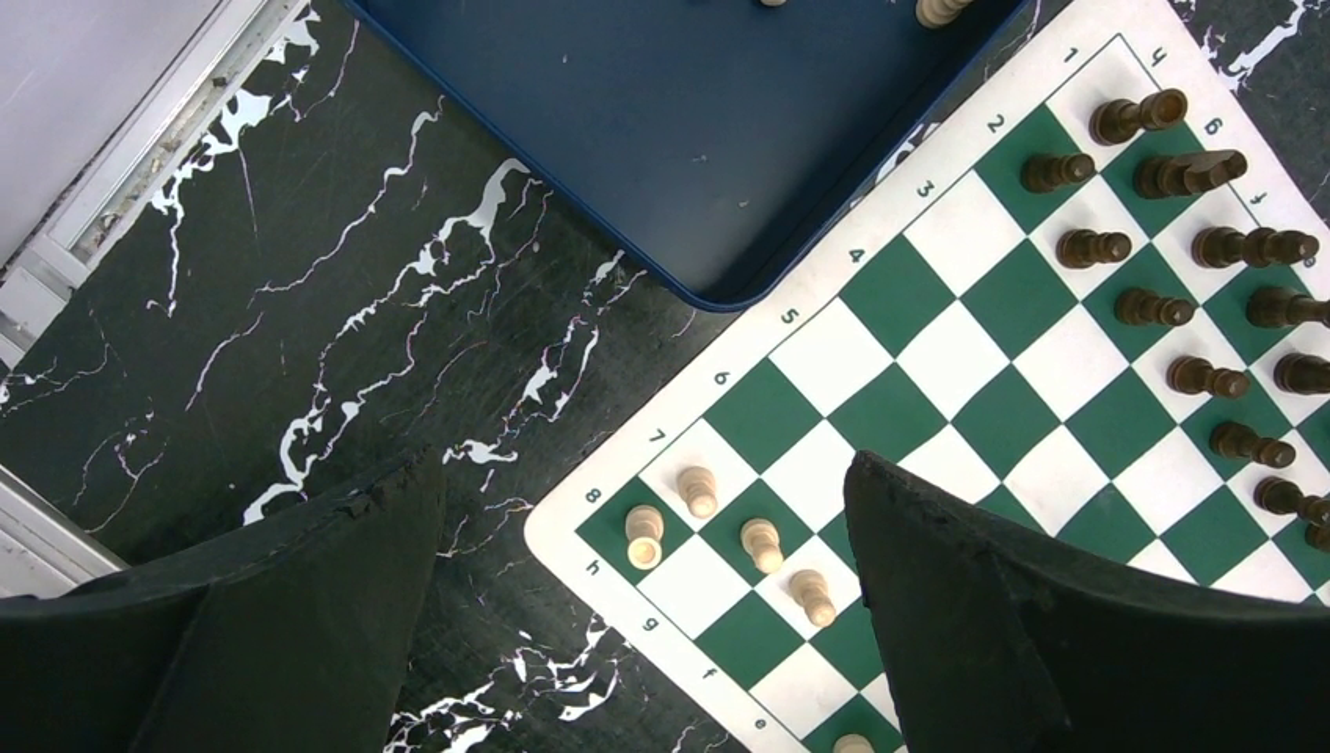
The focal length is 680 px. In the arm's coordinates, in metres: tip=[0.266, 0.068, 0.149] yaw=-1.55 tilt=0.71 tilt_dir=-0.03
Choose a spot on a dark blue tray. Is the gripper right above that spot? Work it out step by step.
Dark blue tray: pixel (708, 116)
Going straight down, the gripper lands at: (633, 372)
Offset right in the picture ≈ 0.029 m
Offset up in the picture ≈ 0.100 m
Picture right, in the arm's axes = (cos(yaw), sin(yaw)) = (cos(-1.55), sin(-1.55)) = (0.021, -1.000)
Picture up, in the arm's axes = (-sin(yaw), cos(yaw)) = (1.000, 0.021)
Move = offset right * picture right + offset up * picture up = 0.029 * (0.021, -1.000) + 0.100 * (1.000, 0.021) = (0.101, -0.027) m
Target = tip + move = (0.266, 0.068) + (0.101, -0.027) = (0.367, 0.041) m
Length of the move = sqrt(0.101^2 + (-0.027)^2) = 0.105 m
Lined up (within 0.02 m)? 0.105 >= 0.02, so no
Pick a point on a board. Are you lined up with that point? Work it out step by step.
Board: pixel (940, 352)
Going straight down, the gripper lands at: (633, 372)
Offset right in the picture ≈ 0.128 m
Offset up in the picture ≈ 0.008 m
Picture right, in the arm's axes = (cos(yaw), sin(yaw)) = (cos(-1.55), sin(-1.55)) = (0.021, -1.000)
Picture up, in the arm's axes = (-sin(yaw), cos(yaw)) = (1.000, 0.021)
Move = offset right * picture right + offset up * picture up = 0.128 * (0.021, -1.000) + 0.008 * (1.000, 0.021) = (0.011, -0.128) m
Target = tip + move = (0.266, 0.068) + (0.011, -0.128) = (0.277, -0.060) m
Length of the move = sqrt(0.011^2 + (-0.128)^2) = 0.128 m
Lined up (within 0.02 m)? 0.128 >= 0.02, so no
